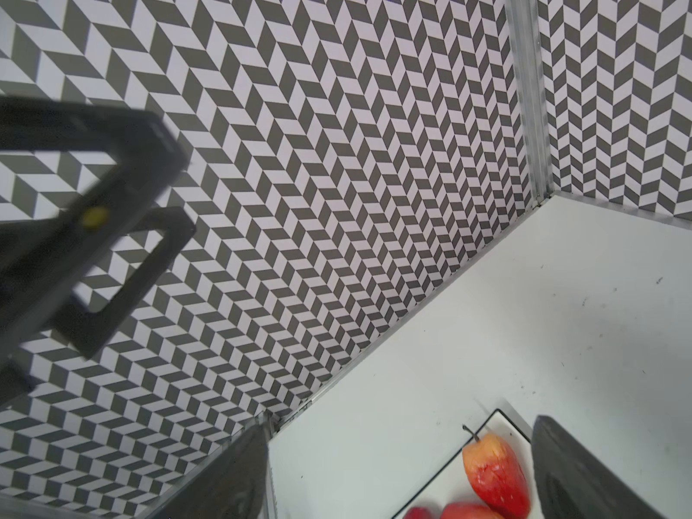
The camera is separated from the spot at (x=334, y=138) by 17 in.
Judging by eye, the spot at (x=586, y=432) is 11 in from the camera.
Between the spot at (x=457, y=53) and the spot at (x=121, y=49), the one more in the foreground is the spot at (x=121, y=49).
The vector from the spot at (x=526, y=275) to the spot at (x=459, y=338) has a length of 6 in.
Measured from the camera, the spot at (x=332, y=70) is 16 in away.
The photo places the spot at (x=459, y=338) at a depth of 17 in.
